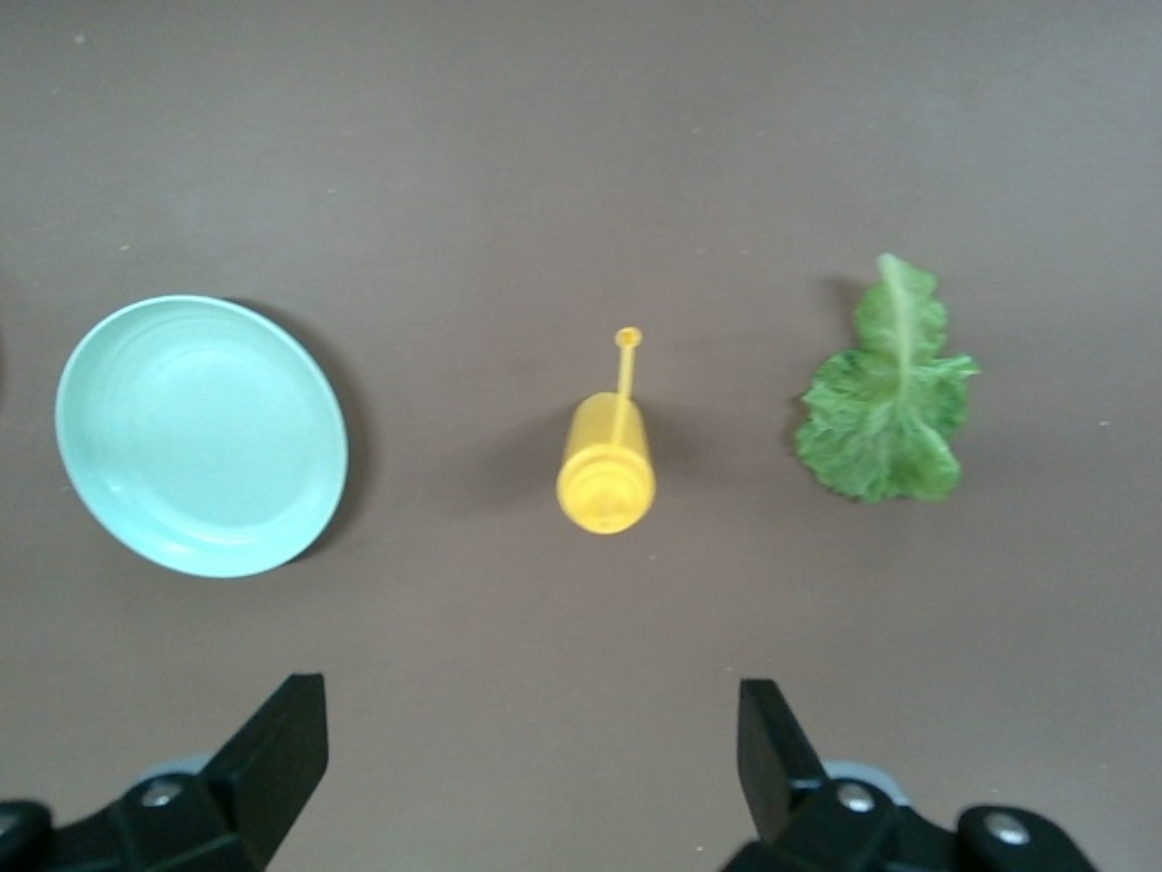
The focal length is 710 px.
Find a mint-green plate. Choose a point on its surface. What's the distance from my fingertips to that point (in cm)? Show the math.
Where the fingertips would meet: at (539, 694), depth ≈ 16.4 cm
Mint-green plate: at (204, 435), depth ≈ 49.4 cm
Ahead = object depth - fingertip depth = 49.4 - 16.4 = 33.0 cm
Right of the fingertips ≈ -25.9 cm
Down from the fingertips ≈ -6.2 cm
Straight-line distance = sqrt(ahead^2 + right^2 + down^2) = sqrt(33.0^2 + (-25.9)^2 + (-6.2)^2) = 42.4 cm
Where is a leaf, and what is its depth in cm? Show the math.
Location: (885, 400)
Edge pixels: (870, 500), (910, 265)
Span in the image = sqrt((910 - 870)^2 + (500 - 265)^2) = 238 px
Actual span ≈ 16.0 cm
Depth = focal length * actual span / span in the image = 710 * 16.0 / 238 = 47.7 cm
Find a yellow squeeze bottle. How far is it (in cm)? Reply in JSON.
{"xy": [607, 473], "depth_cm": 34.1}
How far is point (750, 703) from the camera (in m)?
0.137
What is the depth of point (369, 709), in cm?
55.4
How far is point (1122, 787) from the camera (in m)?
0.551
